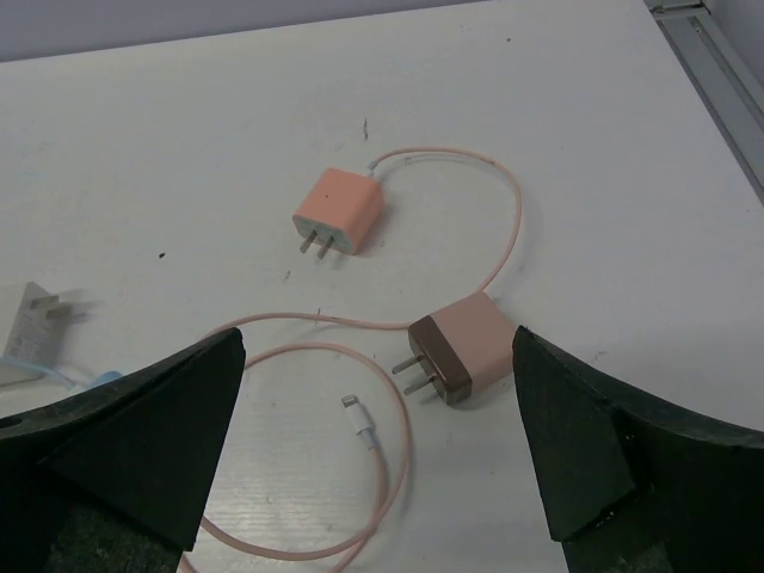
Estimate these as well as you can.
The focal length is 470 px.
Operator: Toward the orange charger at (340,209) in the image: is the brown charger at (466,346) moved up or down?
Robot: up
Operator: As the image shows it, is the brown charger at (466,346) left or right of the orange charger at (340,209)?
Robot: right
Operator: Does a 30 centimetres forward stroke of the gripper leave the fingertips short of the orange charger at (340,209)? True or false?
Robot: false
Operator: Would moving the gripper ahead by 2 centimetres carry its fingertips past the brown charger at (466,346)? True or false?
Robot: false
